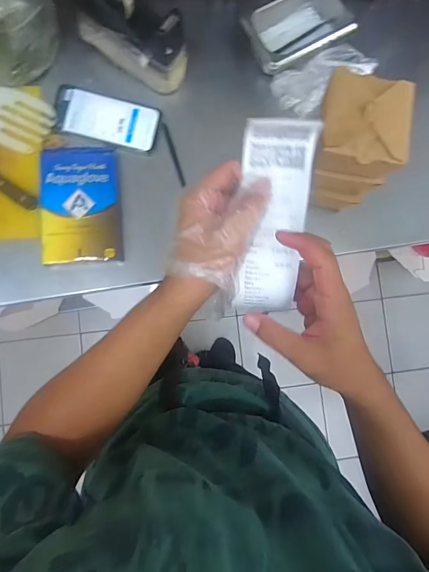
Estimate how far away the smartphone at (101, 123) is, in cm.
59.4
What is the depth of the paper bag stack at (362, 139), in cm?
50.3
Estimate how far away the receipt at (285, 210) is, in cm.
31.5
